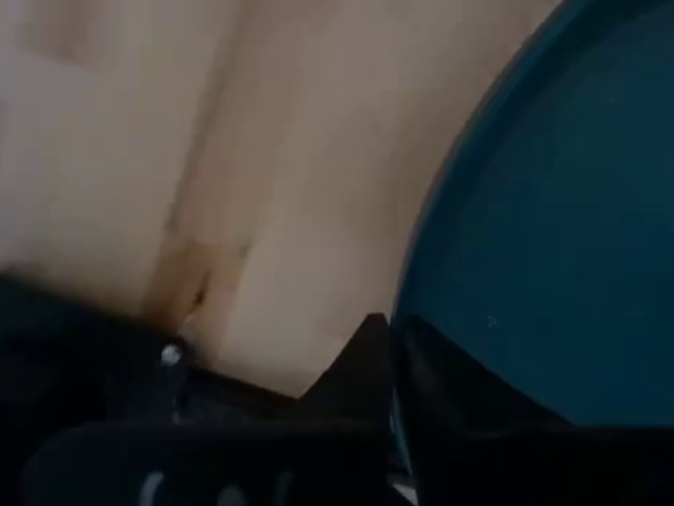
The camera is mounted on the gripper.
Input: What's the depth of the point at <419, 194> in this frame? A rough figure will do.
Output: approx. 243 millimeters
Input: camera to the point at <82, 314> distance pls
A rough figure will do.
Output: approx. 243 millimeters
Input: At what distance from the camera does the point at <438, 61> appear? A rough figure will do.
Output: approx. 227 millimeters
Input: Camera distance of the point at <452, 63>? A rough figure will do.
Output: approx. 227 millimeters
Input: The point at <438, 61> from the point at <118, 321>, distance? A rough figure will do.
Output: approx. 215 millimeters
